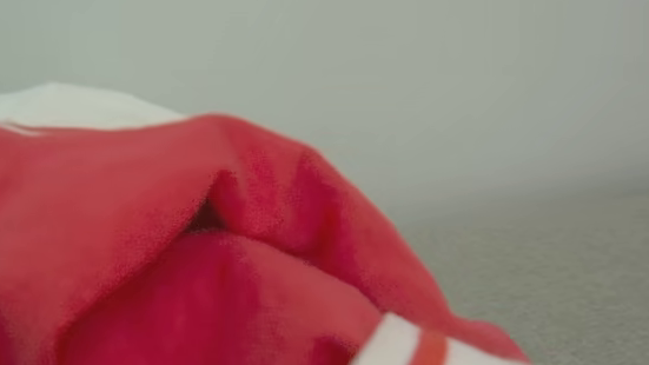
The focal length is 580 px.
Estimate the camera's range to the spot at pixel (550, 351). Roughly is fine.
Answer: approx. 24 centimeters
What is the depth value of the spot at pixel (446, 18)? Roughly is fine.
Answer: approx. 42 centimeters
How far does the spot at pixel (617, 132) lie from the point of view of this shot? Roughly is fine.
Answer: approx. 55 centimeters
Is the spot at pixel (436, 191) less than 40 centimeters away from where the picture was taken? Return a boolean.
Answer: false
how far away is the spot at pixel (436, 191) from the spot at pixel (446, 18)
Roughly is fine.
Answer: approx. 14 centimeters
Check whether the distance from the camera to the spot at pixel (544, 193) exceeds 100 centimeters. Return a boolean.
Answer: false
